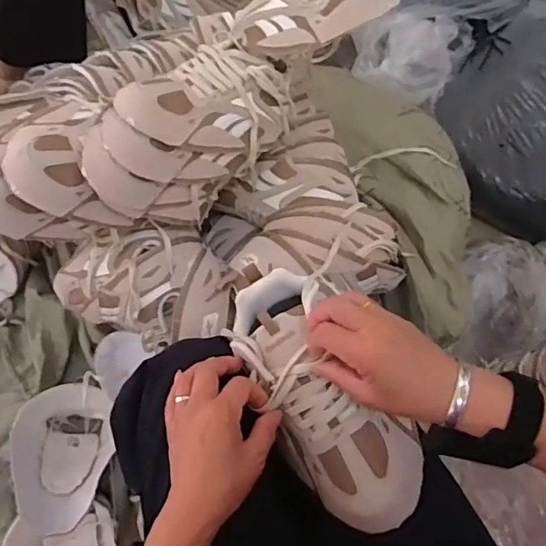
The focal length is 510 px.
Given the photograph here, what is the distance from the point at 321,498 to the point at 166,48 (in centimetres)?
60.7

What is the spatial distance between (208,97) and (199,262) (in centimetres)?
19.9

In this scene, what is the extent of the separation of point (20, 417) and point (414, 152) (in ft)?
2.34

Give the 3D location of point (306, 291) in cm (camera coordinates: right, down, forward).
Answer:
(3.2, 1.8, 49.3)

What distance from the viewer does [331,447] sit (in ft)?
1.46

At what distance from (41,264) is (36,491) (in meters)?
0.38

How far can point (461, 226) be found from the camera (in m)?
0.78

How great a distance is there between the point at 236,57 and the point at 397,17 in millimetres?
537

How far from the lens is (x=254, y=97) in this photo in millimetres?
618

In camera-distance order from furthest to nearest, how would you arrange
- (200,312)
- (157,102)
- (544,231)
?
(544,231), (200,312), (157,102)

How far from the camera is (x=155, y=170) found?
22.73 inches

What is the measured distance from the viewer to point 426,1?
39.76 inches

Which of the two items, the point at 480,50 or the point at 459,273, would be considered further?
the point at 480,50

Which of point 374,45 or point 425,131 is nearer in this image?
point 425,131

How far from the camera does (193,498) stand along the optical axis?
37.2cm

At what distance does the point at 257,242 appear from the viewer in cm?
63.3

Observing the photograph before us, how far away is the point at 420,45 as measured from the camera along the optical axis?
1019 millimetres

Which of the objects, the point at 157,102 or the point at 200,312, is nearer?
the point at 157,102

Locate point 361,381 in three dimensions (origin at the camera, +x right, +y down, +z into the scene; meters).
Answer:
(0.070, 0.086, 0.402)

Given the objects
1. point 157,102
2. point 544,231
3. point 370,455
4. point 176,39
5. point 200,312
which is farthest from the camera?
point 544,231

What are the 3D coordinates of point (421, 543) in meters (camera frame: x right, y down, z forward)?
(0.125, 0.227, 0.424)

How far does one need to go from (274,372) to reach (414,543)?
0.606 feet

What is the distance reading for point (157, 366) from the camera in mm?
477
